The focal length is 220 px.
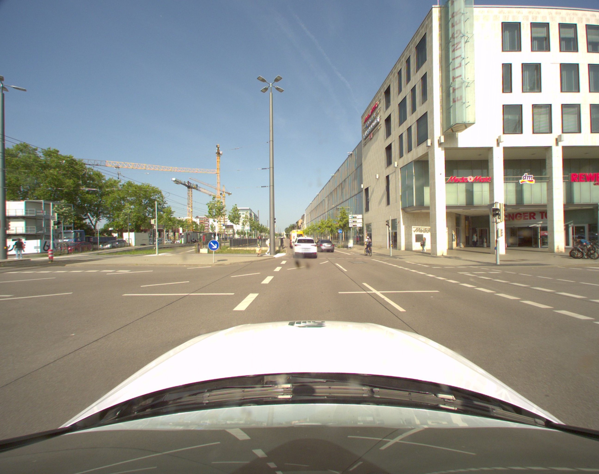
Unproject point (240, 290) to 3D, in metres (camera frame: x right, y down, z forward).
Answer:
(-1.92, 1.65, 6.81)

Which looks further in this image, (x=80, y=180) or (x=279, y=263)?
(x=80, y=180)

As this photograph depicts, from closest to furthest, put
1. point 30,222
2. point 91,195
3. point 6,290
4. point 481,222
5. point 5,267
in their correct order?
point 6,290
point 5,267
point 481,222
point 30,222
point 91,195

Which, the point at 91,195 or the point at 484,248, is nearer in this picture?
the point at 484,248

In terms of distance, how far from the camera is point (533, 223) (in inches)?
1000

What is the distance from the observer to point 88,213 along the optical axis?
2250 inches

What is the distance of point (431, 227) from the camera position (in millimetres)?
19796

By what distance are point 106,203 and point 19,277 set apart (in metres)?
64.7

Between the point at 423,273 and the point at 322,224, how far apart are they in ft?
149

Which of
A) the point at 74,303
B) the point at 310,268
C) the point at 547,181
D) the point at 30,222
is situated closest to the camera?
the point at 74,303

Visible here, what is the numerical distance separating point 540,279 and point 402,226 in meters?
16.9

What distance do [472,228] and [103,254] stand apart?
45286mm

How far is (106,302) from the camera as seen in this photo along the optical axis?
5614mm

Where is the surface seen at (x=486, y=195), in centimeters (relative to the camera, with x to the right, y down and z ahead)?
(1838, -398, 2257)

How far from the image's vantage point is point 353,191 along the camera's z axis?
139 ft

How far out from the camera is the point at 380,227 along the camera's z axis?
1192 inches

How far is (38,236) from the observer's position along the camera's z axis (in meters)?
39.1

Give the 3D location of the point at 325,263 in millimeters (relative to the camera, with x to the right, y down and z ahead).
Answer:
(1365, 1705, 13701)

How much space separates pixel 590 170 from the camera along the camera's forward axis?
22.7 metres

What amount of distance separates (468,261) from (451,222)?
12256mm

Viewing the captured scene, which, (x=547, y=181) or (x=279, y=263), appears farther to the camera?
(x=547, y=181)

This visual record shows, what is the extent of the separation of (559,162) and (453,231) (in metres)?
11.5

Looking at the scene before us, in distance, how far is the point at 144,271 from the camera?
34.6 feet
